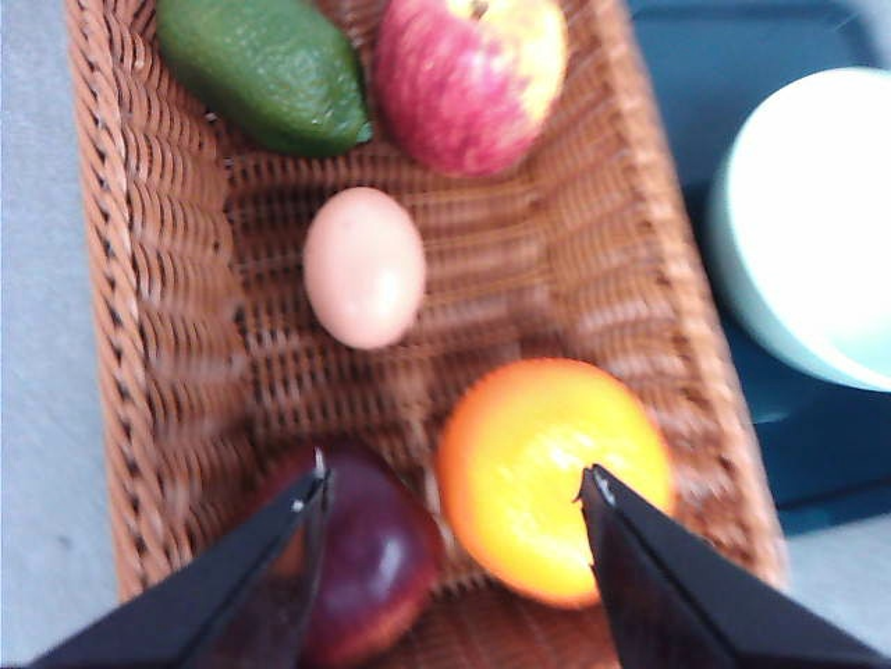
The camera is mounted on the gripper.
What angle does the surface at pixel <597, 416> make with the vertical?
78 degrees.
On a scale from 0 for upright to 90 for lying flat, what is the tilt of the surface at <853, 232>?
78 degrees.
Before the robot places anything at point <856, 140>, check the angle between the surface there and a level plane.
57 degrees.
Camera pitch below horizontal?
74 degrees.
